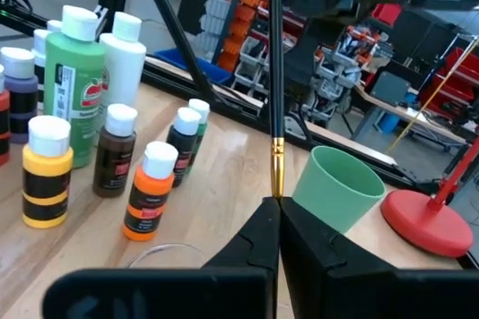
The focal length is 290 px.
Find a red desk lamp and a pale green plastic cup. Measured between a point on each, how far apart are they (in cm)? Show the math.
Red desk lamp: at (422, 219), depth ~ 47.8 cm
Pale green plastic cup: at (339, 190), depth ~ 27.9 cm
Difference across the image ~ 21.3 cm
Depth difference = 47.8 - 27.9 = 19.9 cm
Distance = sqrt(difference across the image**2 + depth difference**2) = sqrt(21.3**2 + 19.9**2) = 29.1 cm
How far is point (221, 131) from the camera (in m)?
0.54
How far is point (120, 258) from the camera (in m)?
0.26
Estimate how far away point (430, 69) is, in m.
3.78
